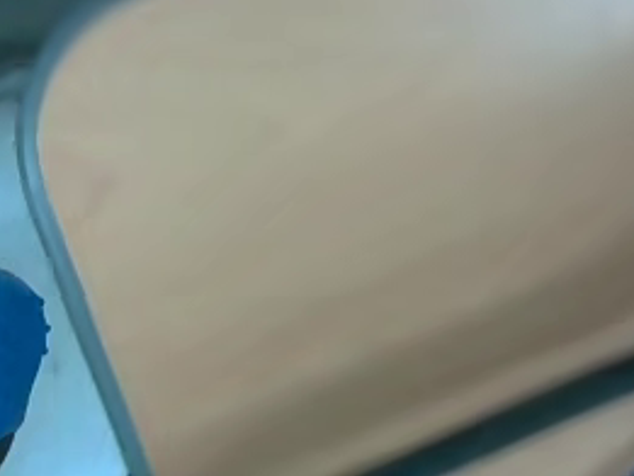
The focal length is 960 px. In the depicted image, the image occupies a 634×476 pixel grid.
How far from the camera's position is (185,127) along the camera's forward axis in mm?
310

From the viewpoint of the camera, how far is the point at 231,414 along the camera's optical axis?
32.2cm

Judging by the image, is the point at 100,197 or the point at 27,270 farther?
the point at 27,270

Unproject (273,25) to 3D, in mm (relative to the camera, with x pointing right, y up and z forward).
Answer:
(-14, 68, 308)

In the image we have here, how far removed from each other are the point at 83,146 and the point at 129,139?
1.5 centimetres

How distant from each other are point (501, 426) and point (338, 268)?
0.073 metres

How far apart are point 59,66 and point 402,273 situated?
129 millimetres

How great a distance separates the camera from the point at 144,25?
1.006 feet

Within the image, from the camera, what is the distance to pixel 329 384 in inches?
12.68

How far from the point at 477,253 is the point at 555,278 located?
2.8 centimetres

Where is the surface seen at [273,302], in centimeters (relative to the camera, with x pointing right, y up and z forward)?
(-1.4, -2.2, 31.8)

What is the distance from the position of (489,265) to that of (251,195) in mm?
83

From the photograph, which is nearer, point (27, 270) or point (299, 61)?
point (299, 61)

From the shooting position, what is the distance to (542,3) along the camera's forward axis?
310mm

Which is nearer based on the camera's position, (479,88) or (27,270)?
(479,88)

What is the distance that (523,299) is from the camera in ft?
1.055

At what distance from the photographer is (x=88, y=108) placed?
1.012ft

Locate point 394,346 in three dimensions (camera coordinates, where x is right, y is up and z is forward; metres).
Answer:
(0.026, -0.037, 0.322)

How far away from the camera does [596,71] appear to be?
31.3 centimetres

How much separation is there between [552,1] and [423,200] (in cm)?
7.6

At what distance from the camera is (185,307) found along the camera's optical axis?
1.040ft
